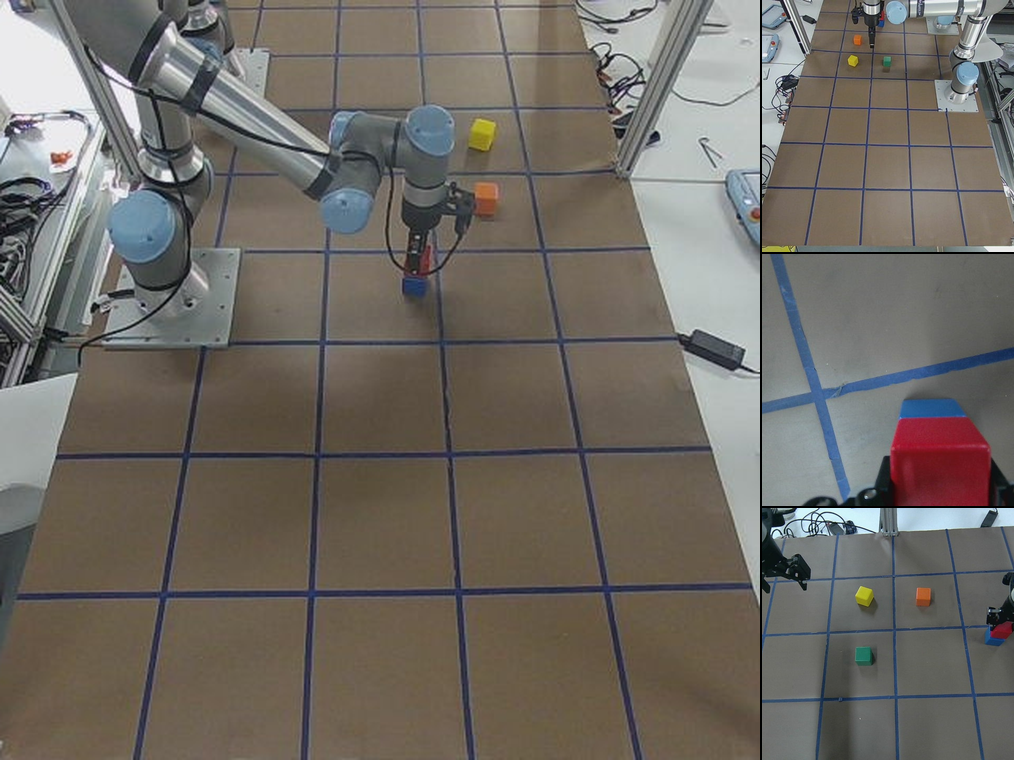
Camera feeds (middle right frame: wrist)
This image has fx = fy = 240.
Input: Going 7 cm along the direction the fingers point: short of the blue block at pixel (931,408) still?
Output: nope
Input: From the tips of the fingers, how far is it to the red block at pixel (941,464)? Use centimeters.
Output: The distance from the fingertips to the red block at pixel (941,464) is 3.9 cm.
